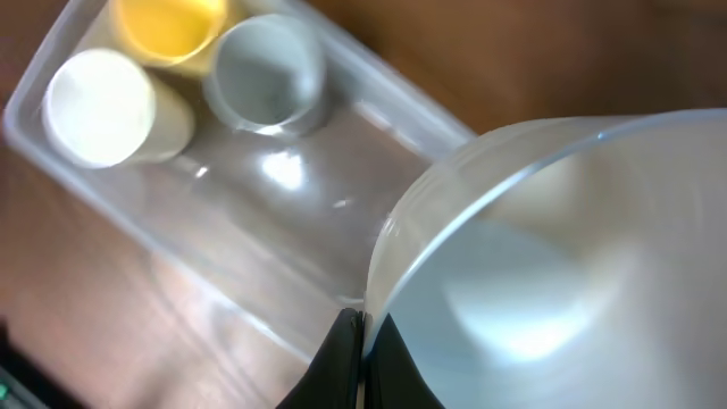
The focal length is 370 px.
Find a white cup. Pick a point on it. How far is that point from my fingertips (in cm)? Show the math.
Where the fingertips would meet: at (359, 338), depth ~ 9.5 cm
White cup: at (117, 117), depth ~ 25.5 cm
Ahead = object depth - fingertip depth = 25.5 - 9.5 = 16.0 cm
Right of the fingertips ~ -16.9 cm
Down from the fingertips ~ -9.5 cm
Straight-line distance = sqrt(ahead**2 + right**2 + down**2) = sqrt(16.0**2 + (-16.9)**2 + (-9.5)**2) = 25.1 cm
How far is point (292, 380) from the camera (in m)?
0.350
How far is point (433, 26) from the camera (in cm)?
32.7
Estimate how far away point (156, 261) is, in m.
0.348
